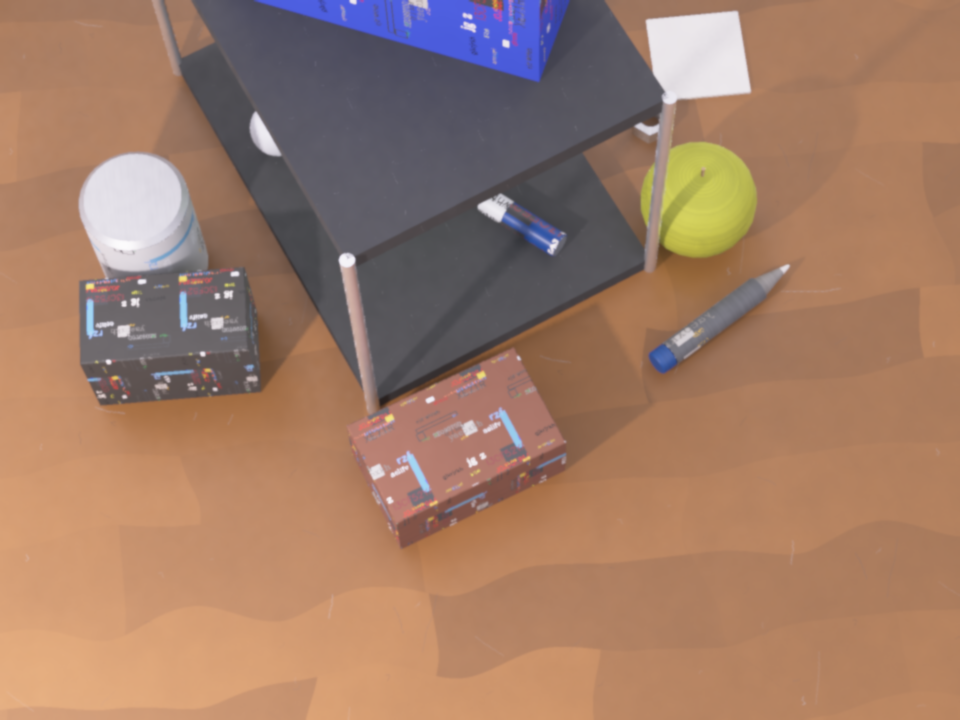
Query: Range to the box at (x=169, y=336)? [metres]
Result: 1.50 metres
Query: Tell me how far it is between pixel (x=597, y=417) and the can at (x=141, y=217). [metres]
Result: 0.34 metres
Query: Say the depth of the marker at (x=714, y=320). [metres]
Result: 1.57 metres
Query: Estimate depth: the battery at (x=524, y=224). [metres]
Result: 1.58 metres
Query: Depth of pixel (x=534, y=411) from the viewer? [metres]
Result: 1.50 metres
Query: Is the can at (x=141, y=217) more distant from the camera than 2 metres?
Result: No
Query: From where this photo was taken, how far away is pixel (x=597, y=417)? [metres]
Result: 1.56 metres
